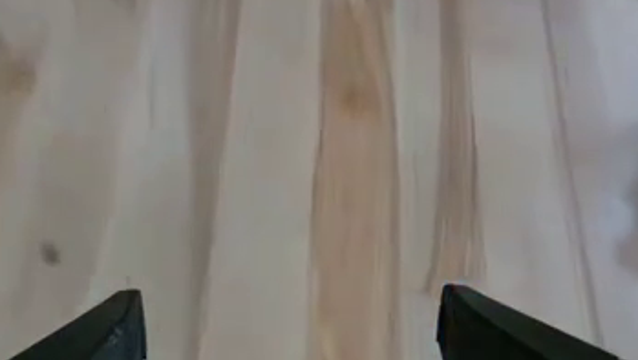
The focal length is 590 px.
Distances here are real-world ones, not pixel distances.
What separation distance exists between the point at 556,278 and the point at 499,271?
0.03m

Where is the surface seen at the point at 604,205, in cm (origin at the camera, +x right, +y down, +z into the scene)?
(14.8, 1.4, 33.2)

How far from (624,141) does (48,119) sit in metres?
0.31

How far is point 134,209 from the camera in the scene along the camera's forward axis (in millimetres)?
250

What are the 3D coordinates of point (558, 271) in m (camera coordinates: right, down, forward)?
(0.116, 0.045, 0.304)

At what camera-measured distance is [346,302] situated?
26.2 cm

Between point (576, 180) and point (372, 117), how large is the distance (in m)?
0.12

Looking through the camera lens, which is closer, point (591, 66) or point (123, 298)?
point (123, 298)

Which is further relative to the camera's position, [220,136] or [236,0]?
[236,0]

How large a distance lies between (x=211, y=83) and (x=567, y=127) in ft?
0.65

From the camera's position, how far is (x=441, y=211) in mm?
299

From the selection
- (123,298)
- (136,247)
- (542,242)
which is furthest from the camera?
(542,242)

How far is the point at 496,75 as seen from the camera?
1.156 feet

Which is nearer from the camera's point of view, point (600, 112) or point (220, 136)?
point (220, 136)

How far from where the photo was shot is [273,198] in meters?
0.27

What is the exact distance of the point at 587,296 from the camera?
0.30 m

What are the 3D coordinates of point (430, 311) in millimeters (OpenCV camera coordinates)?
(49, 59, 272)

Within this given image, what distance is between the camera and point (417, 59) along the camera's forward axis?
0.34 metres

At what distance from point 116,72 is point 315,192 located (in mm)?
110

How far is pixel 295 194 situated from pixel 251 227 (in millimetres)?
28

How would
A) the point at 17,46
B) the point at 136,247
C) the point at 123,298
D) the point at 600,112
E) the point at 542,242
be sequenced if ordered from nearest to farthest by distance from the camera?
the point at 123,298 < the point at 136,247 < the point at 17,46 < the point at 542,242 < the point at 600,112

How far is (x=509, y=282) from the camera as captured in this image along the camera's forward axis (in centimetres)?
29.2

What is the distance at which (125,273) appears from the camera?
23.6 centimetres
